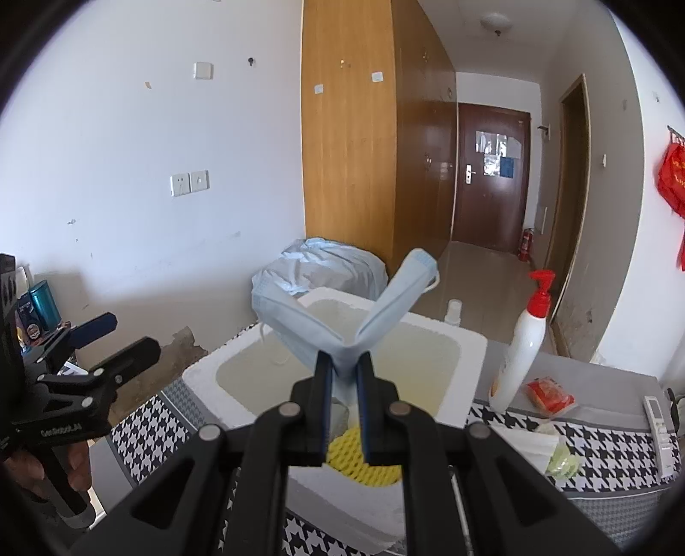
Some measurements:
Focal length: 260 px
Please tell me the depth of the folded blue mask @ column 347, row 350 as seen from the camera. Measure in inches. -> 4.3 inches
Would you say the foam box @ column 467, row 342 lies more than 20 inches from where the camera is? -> no
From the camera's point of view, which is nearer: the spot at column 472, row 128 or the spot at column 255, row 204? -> the spot at column 255, row 204
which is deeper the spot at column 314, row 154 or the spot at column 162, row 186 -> the spot at column 314, row 154
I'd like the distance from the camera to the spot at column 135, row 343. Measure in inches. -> 4.7 inches
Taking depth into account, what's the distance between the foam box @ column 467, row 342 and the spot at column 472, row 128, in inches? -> 147.2 inches
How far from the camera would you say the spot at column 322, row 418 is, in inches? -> 3.0 inches
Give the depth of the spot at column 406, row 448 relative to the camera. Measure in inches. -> 2.6 inches
